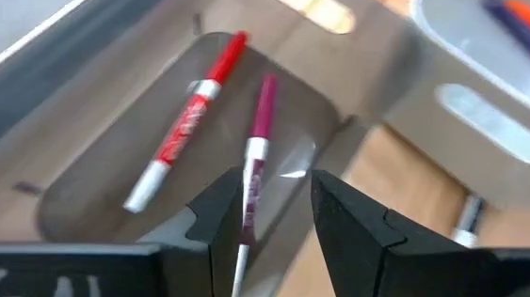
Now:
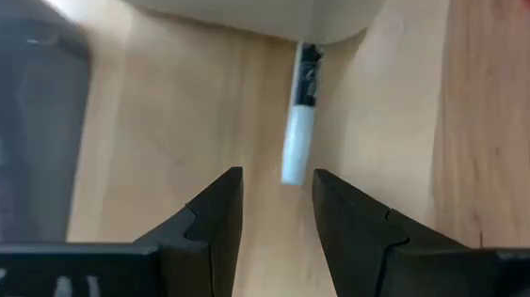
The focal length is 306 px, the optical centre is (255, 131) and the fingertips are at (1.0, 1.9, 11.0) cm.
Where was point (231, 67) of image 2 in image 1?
[421, 185]
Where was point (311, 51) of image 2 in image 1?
[480, 204]
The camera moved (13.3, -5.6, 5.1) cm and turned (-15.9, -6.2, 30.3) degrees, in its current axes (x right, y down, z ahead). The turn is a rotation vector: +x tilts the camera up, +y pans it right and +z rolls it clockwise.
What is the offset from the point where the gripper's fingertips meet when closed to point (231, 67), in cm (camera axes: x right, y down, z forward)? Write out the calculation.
In image 1: (421, 185)
Lens distortion: small
Without the rotation = (421, 185) rotated by (15.9, 6.2, -30.3) degrees = (454, -6)
Parallax in x = 454 − 231 = 223 px
Pixels from centre = 454 − 255 = 199 px
Depth = (focal length × move right − pixels from centre × move ahead) / parallax = (306 × 13.3 − 199 × 5.1) / 223 = (4069.8 − 1014.9) / 223 = 3054.9 / 223 = 13.7 cm
Right of the camera = (x − centre x) × depth / focal length = (231 − 255) × 13.7 / 306 = -1.1 cm
Down from the camera = (y − centre y) × depth / focal length = (67 − 131) × 13.7 / 306 = -2.9 cm
Offset = (right, down, depth) − fingertips = (-1.1, -2.9, 13.7) − (1.0, 1.9, 11.0) = (-2.1, -4.8, 2.7) cm
If I closed now, would that point be between the fingertips? no
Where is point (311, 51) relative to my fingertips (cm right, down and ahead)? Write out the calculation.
In image 1: (480, 204)
Lens distortion: small
Without the rotation = (480, 204) rotated by (15.9, 6.2, -30.3) degrees = (526, -23)
Parallax in x = 526 − 311 = 215 px
Pixels from centre = 526 − 255 = 271 px
Depth = (focal length × move right − pixels from centre × move ahead) / parallax = (306 × 13.3 − 271 × 5.1) / 215 = (4069.8 − 1382.1) / 215 = 2687.7 / 215 = 12.5 cm
Right of the camera = (x − centre x) × depth / focal length = (311 − 255) × 12.5 / 306 = 2.3 cm
Down from the camera = (y − centre y) × depth / focal length = (51 − 131) × 12.5 / 306 = -3.3 cm
Offset = (right, down, depth) − fingertips = (2.3, -3.3, 12.5) − (1.0, 1.9, 11.0) = (1.3, -5.2, 1.5) cm
If I closed now, would that point be between the fingertips? no
